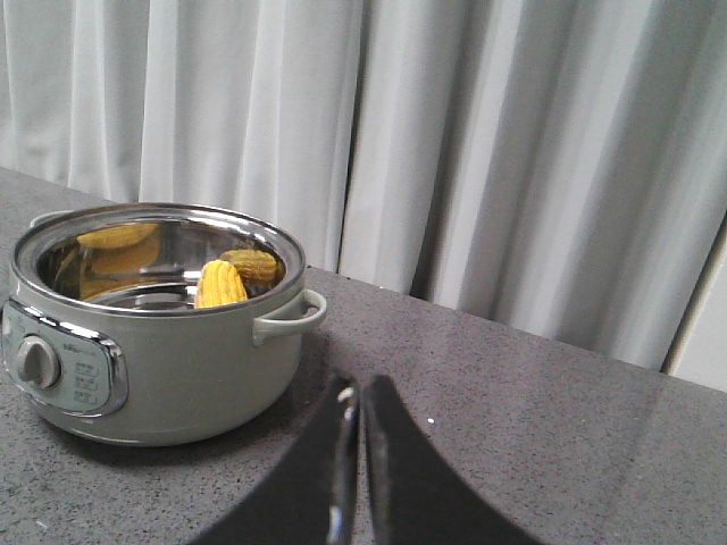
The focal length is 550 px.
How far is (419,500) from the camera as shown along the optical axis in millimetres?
69

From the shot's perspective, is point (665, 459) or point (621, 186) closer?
point (665, 459)

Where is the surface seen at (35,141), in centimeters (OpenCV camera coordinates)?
(-59.0, -21.2, 99.6)

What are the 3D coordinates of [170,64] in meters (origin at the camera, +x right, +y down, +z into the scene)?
(-0.286, -0.285, 0.813)

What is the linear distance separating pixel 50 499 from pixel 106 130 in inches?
26.26

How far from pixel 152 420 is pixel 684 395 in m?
0.572

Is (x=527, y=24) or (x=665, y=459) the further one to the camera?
(x=527, y=24)

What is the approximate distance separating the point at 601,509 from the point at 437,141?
1.514 feet

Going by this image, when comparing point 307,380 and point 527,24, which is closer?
point 307,380

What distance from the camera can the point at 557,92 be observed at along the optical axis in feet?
2.173

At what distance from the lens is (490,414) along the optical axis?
1.841ft

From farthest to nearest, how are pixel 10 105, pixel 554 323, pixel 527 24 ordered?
pixel 10 105 → pixel 554 323 → pixel 527 24

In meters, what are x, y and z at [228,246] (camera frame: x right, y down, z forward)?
(-0.145, -0.014, 0.580)

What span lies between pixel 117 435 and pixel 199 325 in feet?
0.358

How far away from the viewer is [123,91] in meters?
0.882

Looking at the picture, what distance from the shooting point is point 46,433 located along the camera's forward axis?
0.452m

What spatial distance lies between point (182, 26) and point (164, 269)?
396mm

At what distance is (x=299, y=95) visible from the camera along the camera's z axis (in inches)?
29.26

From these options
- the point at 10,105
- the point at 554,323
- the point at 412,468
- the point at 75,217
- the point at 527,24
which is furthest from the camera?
the point at 10,105

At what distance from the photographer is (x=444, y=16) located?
66.2 centimetres

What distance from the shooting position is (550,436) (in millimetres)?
544

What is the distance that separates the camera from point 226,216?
58.6cm

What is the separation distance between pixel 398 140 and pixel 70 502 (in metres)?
0.526
